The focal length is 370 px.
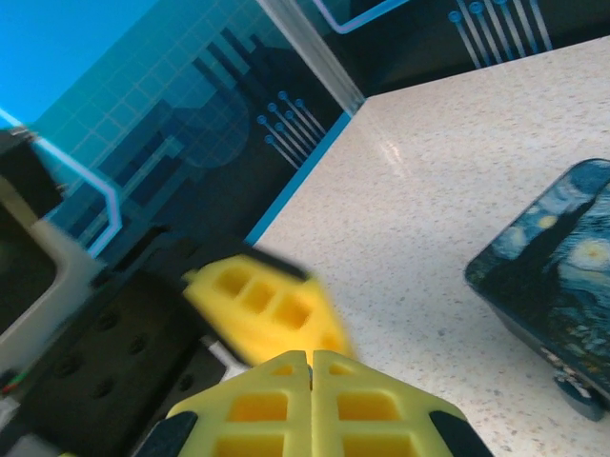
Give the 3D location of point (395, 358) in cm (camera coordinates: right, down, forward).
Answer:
(8.6, 12.2, 36.1)

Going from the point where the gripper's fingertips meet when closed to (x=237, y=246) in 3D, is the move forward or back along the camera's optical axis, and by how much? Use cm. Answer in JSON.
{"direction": "forward", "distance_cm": 3.6}

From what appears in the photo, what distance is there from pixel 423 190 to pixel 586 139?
0.590ft

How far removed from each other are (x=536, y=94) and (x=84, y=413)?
0.55 meters

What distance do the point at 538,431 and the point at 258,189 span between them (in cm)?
66.0

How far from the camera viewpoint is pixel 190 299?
4.87 inches

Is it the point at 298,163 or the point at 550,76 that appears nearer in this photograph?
the point at 550,76

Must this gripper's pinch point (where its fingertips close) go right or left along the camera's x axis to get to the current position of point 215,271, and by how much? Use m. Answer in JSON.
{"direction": "left", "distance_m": 0.031}

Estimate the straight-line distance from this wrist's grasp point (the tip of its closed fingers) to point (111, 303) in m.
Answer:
0.07

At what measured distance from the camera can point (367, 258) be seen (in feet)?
1.58

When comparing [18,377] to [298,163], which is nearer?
[18,377]

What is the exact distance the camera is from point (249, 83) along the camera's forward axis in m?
0.77

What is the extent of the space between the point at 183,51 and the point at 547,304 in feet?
2.35

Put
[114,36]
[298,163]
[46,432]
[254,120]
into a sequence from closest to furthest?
[46,432], [114,36], [254,120], [298,163]

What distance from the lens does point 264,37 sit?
2.529ft

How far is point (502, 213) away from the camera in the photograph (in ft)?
1.26

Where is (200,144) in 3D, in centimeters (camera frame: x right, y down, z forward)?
(-20.9, -17.5, 73.8)

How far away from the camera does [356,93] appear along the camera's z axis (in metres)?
0.87

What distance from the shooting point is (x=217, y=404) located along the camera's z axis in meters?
0.07

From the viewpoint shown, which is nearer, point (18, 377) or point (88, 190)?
point (18, 377)

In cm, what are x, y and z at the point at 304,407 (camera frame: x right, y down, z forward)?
(0.0, 3.1, 6.6)

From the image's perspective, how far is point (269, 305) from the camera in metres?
0.12

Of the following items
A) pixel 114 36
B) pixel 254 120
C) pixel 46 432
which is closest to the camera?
pixel 46 432

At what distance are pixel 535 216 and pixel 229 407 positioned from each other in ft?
0.89

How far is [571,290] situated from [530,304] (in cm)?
2.3

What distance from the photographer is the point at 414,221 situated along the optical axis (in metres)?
0.47

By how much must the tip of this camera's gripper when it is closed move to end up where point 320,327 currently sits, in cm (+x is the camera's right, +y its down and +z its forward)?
(0.3, -0.6, 1.7)
